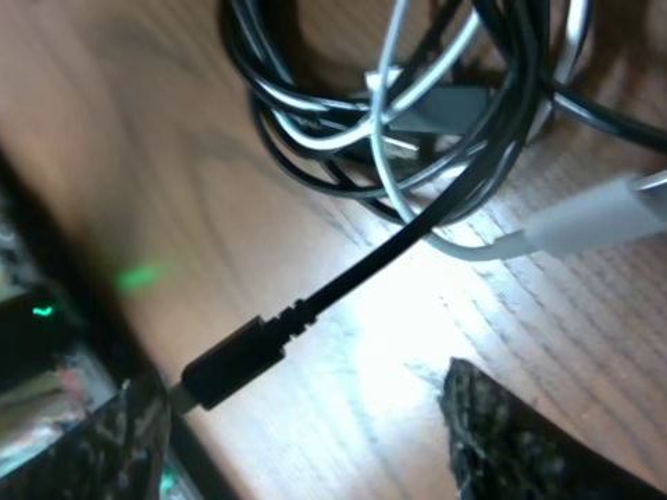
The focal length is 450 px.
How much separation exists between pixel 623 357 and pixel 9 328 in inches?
12.94

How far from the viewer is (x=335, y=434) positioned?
0.21 m

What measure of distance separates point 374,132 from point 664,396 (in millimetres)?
107

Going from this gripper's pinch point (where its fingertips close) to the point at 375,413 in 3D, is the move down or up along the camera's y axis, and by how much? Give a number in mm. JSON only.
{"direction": "down", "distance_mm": 34}

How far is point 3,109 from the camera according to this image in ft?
1.08

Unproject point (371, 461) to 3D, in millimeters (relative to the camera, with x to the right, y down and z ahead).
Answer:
(17, 94, 202)

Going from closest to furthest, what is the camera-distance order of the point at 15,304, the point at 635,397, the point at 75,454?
the point at 75,454 → the point at 635,397 → the point at 15,304

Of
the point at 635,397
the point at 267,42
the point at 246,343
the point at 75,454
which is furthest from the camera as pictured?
the point at 267,42

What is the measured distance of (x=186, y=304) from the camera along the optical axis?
0.25 m

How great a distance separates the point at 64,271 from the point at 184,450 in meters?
0.16

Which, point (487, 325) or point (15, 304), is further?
point (15, 304)

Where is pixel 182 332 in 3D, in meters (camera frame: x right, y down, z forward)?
(-0.091, 0.050, 0.266)

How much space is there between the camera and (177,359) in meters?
0.28

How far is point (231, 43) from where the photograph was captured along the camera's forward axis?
6.45 inches

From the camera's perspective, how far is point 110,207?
27.4 cm

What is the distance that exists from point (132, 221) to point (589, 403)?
0.791 feet

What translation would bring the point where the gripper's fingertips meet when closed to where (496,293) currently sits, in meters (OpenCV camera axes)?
(0.060, -0.021, 0.053)

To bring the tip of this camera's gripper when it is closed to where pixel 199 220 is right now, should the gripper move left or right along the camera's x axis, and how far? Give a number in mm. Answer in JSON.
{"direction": "left", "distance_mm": 60}

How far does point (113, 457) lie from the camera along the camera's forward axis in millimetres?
76

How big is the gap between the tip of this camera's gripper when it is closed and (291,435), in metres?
0.15

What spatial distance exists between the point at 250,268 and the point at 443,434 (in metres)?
0.11

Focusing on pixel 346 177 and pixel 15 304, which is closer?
pixel 346 177

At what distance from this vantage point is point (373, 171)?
0.16 meters

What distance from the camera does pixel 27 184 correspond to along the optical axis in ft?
1.12

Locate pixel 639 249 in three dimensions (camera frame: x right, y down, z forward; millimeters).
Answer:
(78, 0, 122)

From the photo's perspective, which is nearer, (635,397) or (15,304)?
(635,397)

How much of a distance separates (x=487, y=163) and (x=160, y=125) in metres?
0.17
